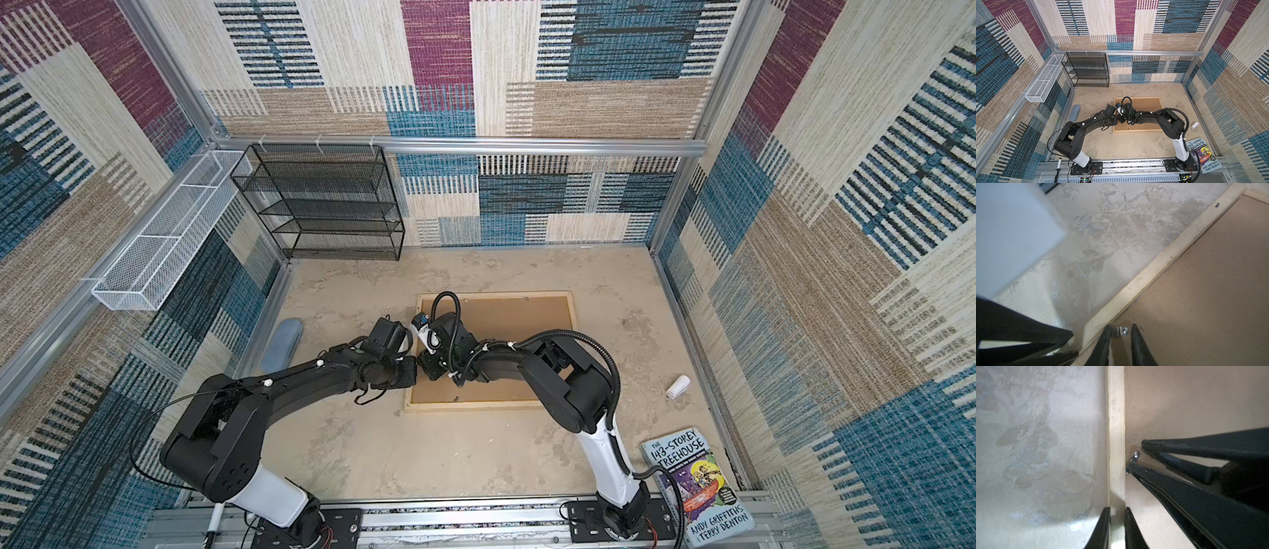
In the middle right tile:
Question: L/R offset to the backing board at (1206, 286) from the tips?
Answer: right: 9 centimeters

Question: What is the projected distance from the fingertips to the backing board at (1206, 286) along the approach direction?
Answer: 2 centimeters

